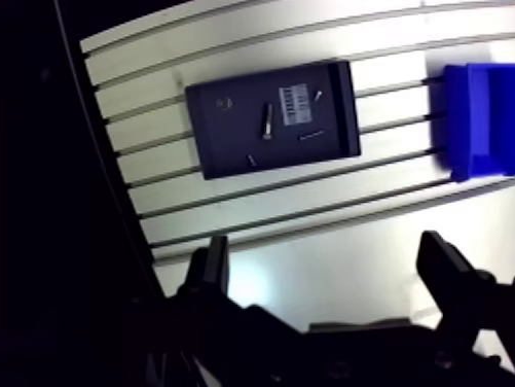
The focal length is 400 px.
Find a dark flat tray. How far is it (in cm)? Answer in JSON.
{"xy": [222, 139], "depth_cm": 52.3}
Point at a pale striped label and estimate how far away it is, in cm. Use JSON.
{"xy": [292, 101], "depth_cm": 50.2}
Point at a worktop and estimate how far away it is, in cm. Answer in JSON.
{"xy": [389, 201], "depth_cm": 55.4}
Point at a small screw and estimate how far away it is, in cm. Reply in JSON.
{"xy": [319, 96], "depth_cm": 49.6}
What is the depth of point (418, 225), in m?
0.553
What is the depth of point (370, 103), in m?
0.505
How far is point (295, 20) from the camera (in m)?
0.469
